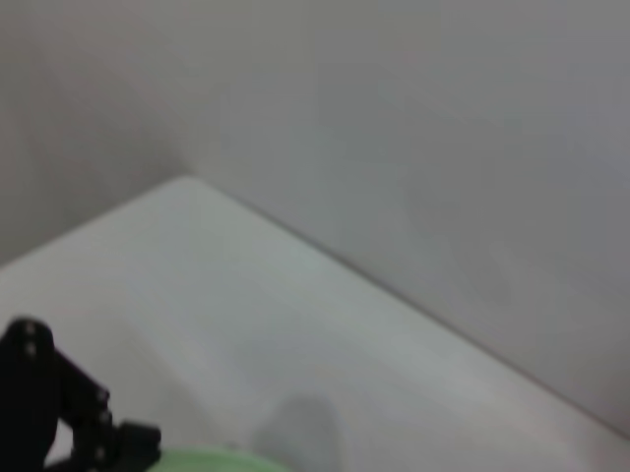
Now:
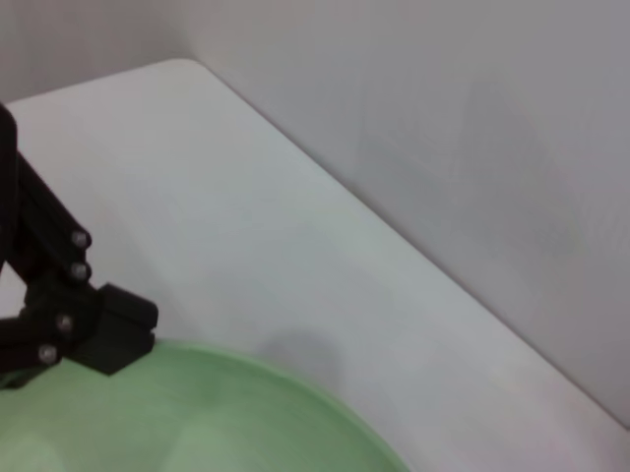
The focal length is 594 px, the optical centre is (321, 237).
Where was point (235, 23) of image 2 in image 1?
[217, 142]
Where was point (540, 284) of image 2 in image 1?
[507, 317]
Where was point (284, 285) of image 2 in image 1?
[294, 359]
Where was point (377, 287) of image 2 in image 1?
[374, 345]
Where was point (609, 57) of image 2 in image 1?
[499, 135]
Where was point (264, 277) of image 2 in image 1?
[276, 356]
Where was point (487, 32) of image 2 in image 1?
[408, 128]
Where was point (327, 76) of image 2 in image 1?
[298, 174]
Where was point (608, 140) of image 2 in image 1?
[518, 196]
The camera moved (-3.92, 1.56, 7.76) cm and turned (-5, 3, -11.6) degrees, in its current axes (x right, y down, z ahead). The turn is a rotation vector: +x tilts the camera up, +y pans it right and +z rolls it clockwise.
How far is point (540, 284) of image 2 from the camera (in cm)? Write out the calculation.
In image 1: (507, 317)
Lens distortion: small
Without the rotation = (507, 317) rotated by (5, -3, 11.6) degrees = (458, 296)
Parallax in x = 458 - 540 = -82 px
Pixels from centre = 458 - 321 = 137 px
Depth = (focal length × move right - pixels from centre × move ahead) / parallax = (594 × (-3.92) - 137 × 7.76) / (-82) = (-2328.48 - 1063.12) / (-82) = -3391.6 / (-82) = 41.4 cm
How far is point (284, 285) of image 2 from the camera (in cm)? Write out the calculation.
In image 1: (294, 359)
Lens distortion: small
Without the rotation = (294, 359) rotated by (5, -3, 11.6) degrees = (245, 296)
Parallax in x = 245 - 284 = -39 px
Pixels from centre = 245 - 321 = -76 px
Depth = (focal length × move right - pixels from centre × move ahead) / parallax = (594 × (-3.92) - (-76) × 7.76) / (-39) = (-2328.48 - (-589.76)) / (-39) = -1738.72 / (-39) = 44.6 cm
